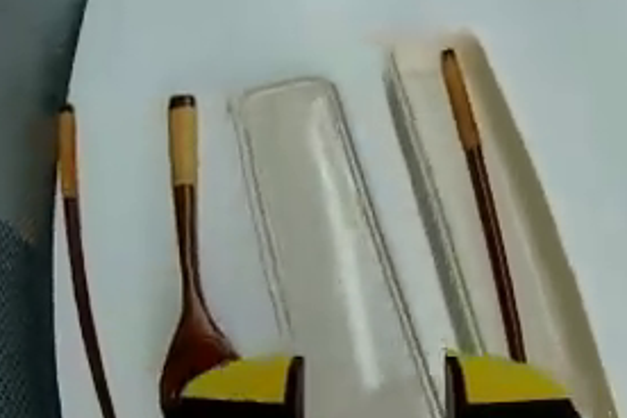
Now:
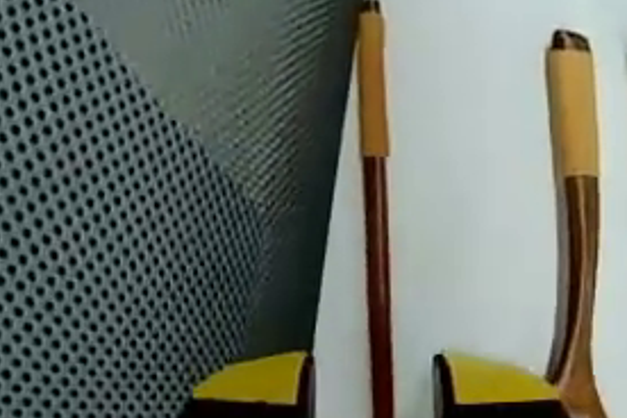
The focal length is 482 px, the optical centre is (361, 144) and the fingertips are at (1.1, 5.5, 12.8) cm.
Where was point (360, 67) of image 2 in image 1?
[61, 147]
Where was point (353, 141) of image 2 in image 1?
[59, 189]
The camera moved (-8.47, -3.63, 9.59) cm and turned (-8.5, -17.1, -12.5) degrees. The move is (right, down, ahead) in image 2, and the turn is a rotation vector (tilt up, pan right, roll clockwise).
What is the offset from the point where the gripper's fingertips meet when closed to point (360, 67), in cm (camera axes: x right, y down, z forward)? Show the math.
Same point in image 1: (61, 147)
Lens distortion: too large to triangulate
Depth ≈ 16.6 cm
Right of the camera = (x − centre x) × depth ÷ focal length = (360 − 361) × 16.6 ÷ 482 = 0.0 cm
Down from the camera = (y − centre y) × depth ÷ focal length = (67 − 144) × 16.6 ÷ 482 = -2.7 cm
From the fingertips = (right, down, depth) − fingertips = (0.0, -2.7, 16.6) − (1.1, 5.5, 12.8) = (-1.1, -8.2, 3.8) cm
Between the fingers? no
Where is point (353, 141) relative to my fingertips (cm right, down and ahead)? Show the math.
Same point in image 1: (59, 189)
Lens distortion: too large to triangulate
Depth ≈ 15.8 cm
Right of the camera = (x − centre x) × depth ÷ focal length = (353 − 361) × 15.8 ÷ 482 = -0.3 cm
Down from the camera = (y − centre y) × depth ÷ focal length = (141 − 144) × 15.8 ÷ 482 = -0.1 cm
From the fingertips = (right, down, depth) − fingertips = (-0.3, -0.1, 15.8) − (1.1, 5.5, 12.8) = (-1.4, -5.6, 3.0) cm
Between the fingers? no
